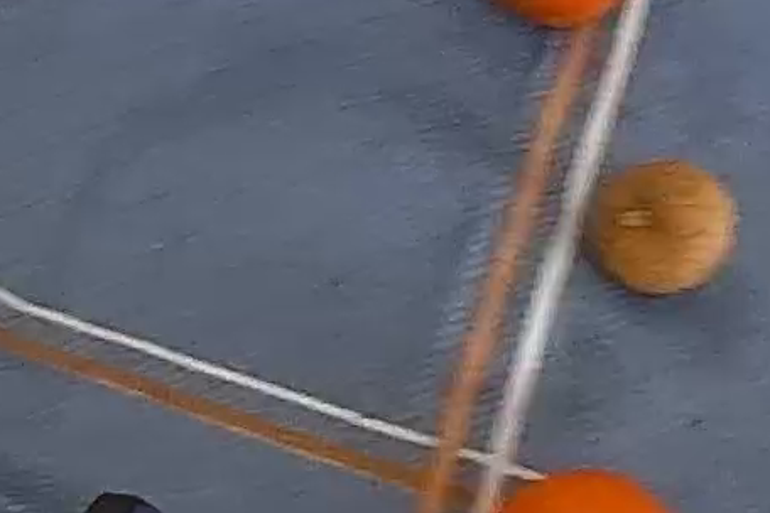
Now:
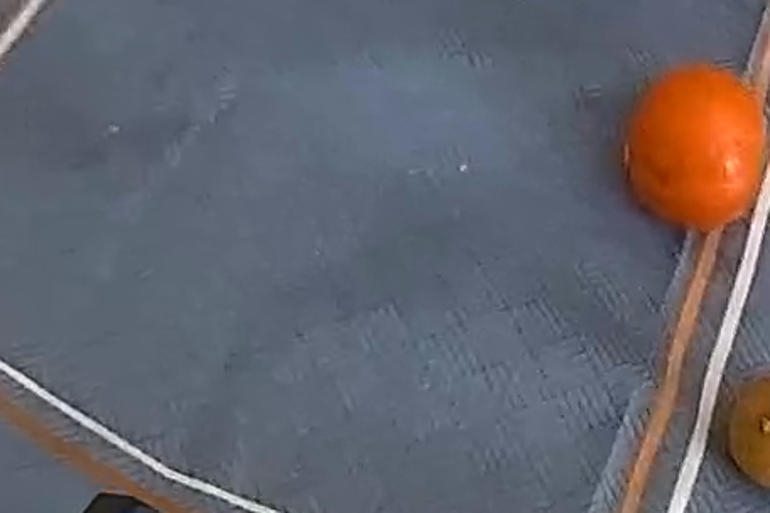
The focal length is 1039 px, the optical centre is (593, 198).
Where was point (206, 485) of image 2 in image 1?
[54, 313]
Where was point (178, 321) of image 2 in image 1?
[30, 152]
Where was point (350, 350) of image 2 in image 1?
[197, 167]
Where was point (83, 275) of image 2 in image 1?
out of view
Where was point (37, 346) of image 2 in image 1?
out of view
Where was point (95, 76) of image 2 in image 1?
out of view
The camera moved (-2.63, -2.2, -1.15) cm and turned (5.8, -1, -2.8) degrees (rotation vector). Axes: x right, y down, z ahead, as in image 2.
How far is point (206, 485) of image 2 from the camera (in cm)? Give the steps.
Same point in image 1: (54, 313)
Lens distortion: too large to triangulate
Depth ≈ 19.5 cm
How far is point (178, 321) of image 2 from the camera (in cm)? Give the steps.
Same point in image 1: (30, 152)
Lens distortion: too large to triangulate
Depth ≈ 21.1 cm
